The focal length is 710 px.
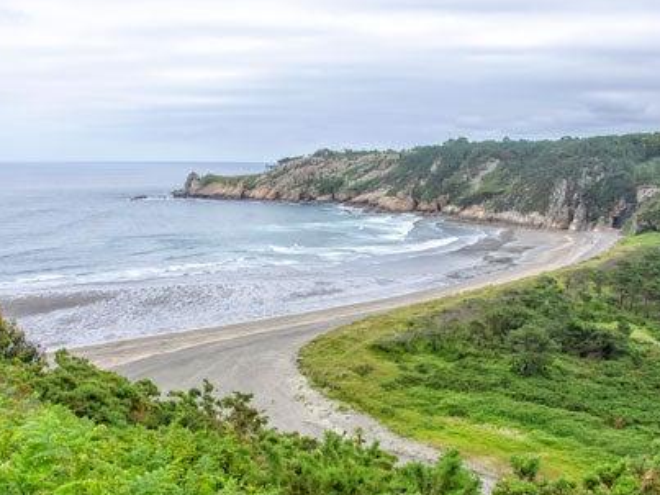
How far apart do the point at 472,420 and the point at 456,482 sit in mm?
17020

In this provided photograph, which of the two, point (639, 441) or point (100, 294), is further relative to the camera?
point (100, 294)

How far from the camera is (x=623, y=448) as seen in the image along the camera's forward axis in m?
27.7

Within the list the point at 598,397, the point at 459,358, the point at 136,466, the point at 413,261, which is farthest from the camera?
the point at 413,261

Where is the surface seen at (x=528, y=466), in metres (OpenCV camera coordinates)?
(4.50, 4.98, 16.10)

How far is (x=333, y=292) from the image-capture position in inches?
2391

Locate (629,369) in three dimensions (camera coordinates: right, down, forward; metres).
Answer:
(16.01, 6.58, 38.52)

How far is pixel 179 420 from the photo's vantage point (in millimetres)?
18242

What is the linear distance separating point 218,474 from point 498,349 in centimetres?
3205

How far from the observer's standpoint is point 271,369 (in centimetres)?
3805

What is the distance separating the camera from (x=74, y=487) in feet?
19.7

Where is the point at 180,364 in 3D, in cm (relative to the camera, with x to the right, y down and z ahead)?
(-805, 634, 3755)

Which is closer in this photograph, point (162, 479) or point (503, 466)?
point (162, 479)

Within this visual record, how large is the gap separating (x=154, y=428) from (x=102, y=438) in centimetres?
589

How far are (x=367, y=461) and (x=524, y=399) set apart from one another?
732 inches

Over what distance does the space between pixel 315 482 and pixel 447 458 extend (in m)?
2.99

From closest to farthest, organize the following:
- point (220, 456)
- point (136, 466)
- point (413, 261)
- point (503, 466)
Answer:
point (136, 466), point (220, 456), point (503, 466), point (413, 261)

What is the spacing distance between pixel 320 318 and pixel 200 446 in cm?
3579

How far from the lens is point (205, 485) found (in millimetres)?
9887

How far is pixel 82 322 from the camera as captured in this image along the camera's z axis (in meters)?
46.9

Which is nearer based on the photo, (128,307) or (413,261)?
(128,307)

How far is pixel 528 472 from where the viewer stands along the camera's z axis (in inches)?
635

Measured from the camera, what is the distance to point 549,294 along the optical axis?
52051 mm
